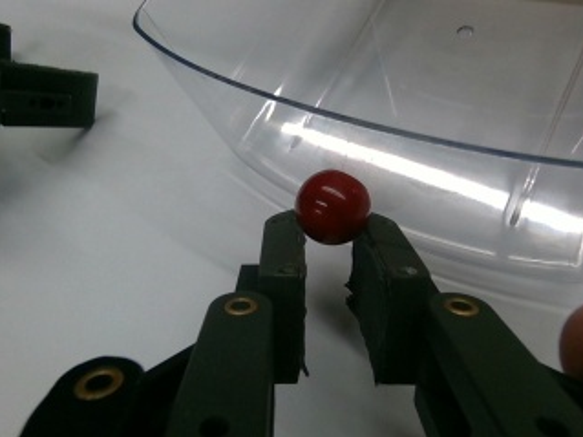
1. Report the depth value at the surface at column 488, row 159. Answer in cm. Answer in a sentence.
The surface at column 488, row 159 lies at roughly 13.0 cm from the camera.
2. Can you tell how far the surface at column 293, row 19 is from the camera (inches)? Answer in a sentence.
The camera sees the surface at column 293, row 19 at a depth of 7.7 in.
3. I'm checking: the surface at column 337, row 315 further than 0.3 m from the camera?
nope
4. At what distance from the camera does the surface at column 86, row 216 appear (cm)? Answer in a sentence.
The camera sees the surface at column 86, row 216 at a depth of 15.7 cm.
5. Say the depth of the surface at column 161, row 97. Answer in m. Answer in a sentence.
From the viewpoint of this photo, the surface at column 161, row 97 is 0.186 m away.
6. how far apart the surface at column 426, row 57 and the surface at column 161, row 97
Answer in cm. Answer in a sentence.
distance from the surface at column 426, row 57 to the surface at column 161, row 97 is roughly 11.9 cm
